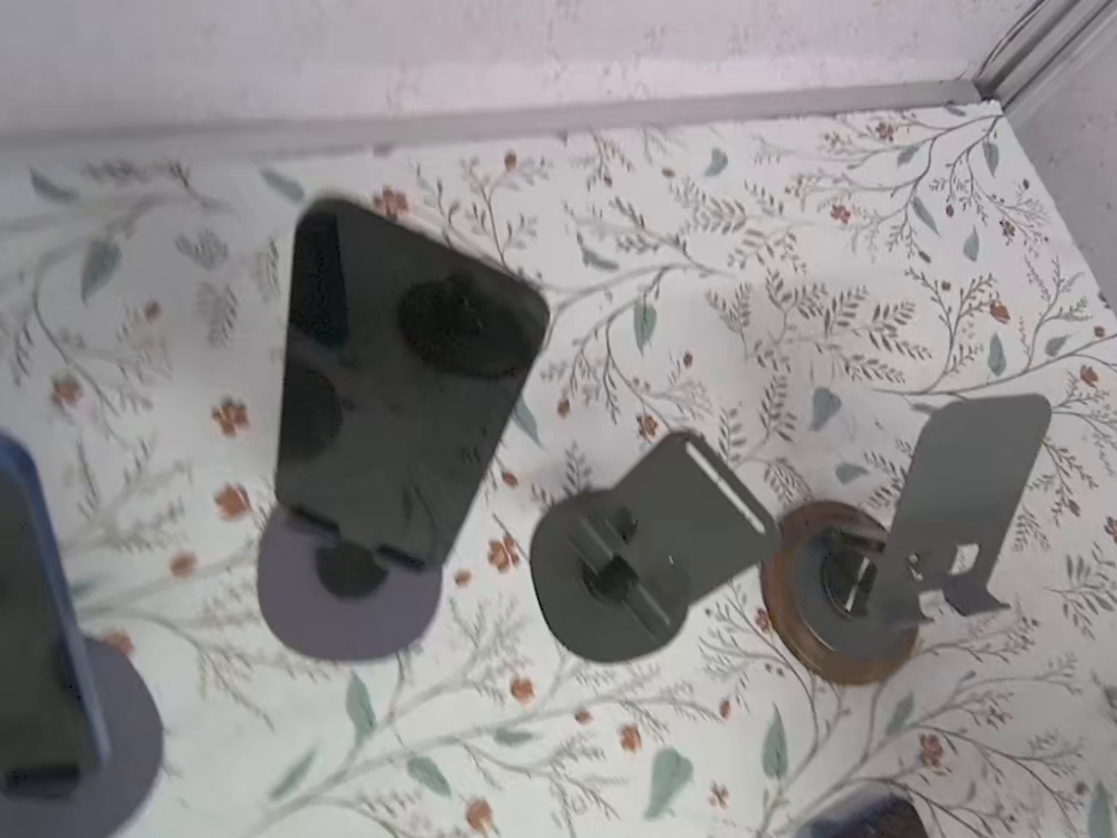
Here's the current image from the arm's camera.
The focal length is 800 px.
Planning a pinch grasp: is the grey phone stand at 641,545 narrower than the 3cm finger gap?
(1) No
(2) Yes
(1)
